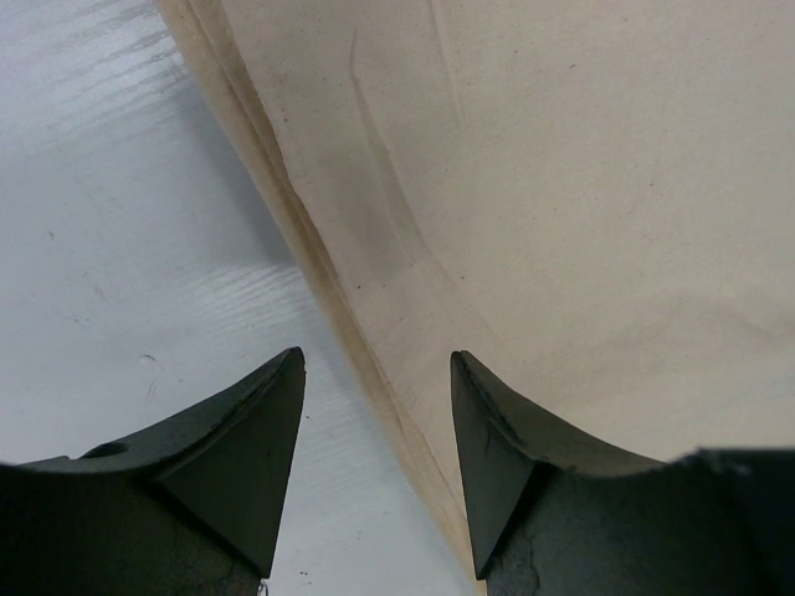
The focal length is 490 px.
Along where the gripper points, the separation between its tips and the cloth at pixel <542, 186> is 67 millimetres.
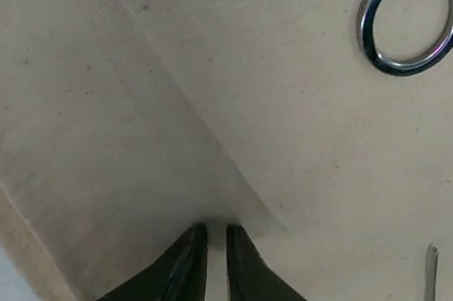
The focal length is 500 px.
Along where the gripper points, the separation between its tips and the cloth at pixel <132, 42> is 10 millimetres.
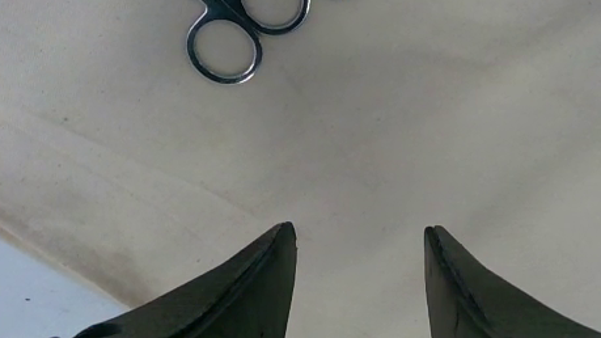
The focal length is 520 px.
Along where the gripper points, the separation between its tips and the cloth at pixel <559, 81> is 101 millimetres.
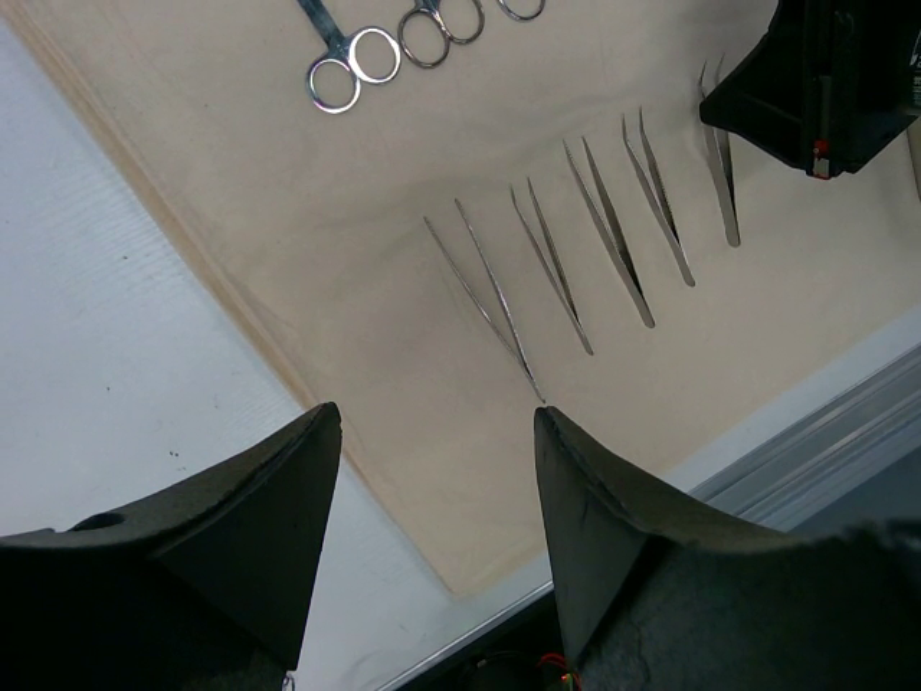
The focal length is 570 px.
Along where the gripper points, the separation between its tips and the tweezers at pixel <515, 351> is 147 millimetres.
